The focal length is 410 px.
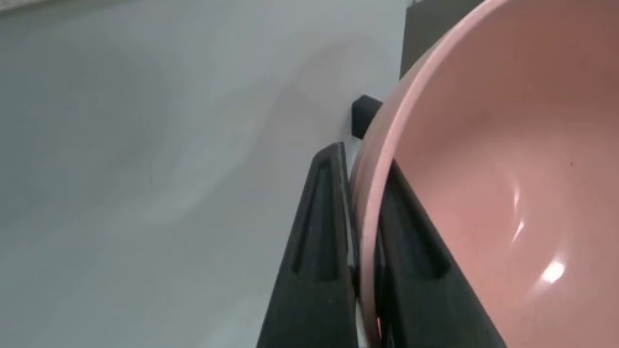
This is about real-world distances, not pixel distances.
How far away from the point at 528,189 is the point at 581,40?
59 mm

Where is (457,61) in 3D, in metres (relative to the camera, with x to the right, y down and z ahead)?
(0.045, -0.035, 0.122)

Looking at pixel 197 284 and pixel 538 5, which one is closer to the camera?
pixel 538 5

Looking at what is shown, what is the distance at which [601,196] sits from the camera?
15.4 centimetres

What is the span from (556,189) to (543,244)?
2.3cm

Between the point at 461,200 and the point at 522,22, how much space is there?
0.065 meters

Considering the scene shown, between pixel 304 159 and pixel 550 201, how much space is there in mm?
104

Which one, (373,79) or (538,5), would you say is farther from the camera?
(373,79)

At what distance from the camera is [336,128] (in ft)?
0.633

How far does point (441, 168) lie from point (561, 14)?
0.197ft

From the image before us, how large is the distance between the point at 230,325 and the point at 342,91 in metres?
0.123

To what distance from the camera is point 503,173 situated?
6.11 inches

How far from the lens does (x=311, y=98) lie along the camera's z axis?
0.580 ft

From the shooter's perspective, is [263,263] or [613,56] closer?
[613,56]

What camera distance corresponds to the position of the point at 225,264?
0.170m

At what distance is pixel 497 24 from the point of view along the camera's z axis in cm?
11.5

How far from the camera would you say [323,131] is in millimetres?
187

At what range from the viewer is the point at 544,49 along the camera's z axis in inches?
5.07

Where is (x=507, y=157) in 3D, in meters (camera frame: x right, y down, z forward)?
(0.077, -0.007, 0.155)

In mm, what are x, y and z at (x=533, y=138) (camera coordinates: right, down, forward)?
(87, -14, 153)

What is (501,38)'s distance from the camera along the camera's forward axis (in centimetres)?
12.1
